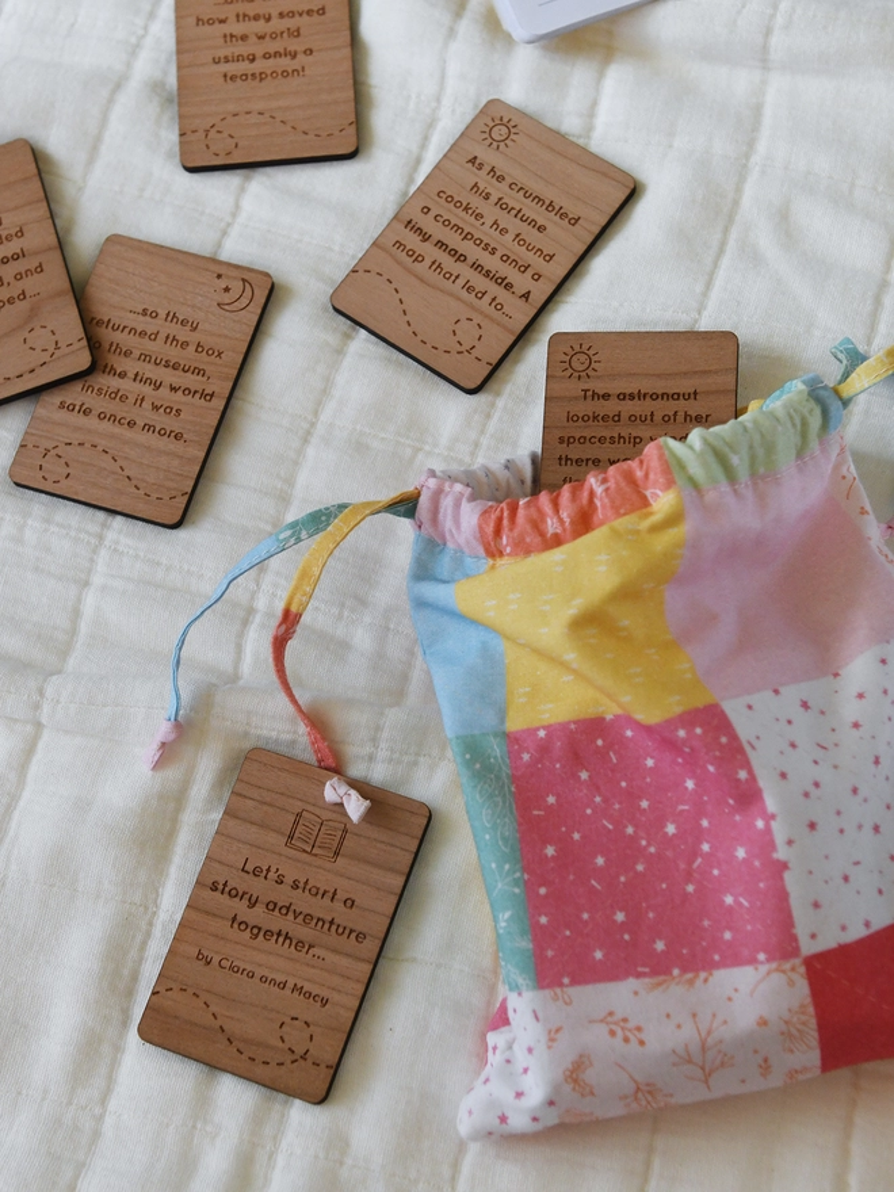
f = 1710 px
> Find the true width of the wooden story card at (x=285, y=928). Write numbers in words.
Five centimetres.
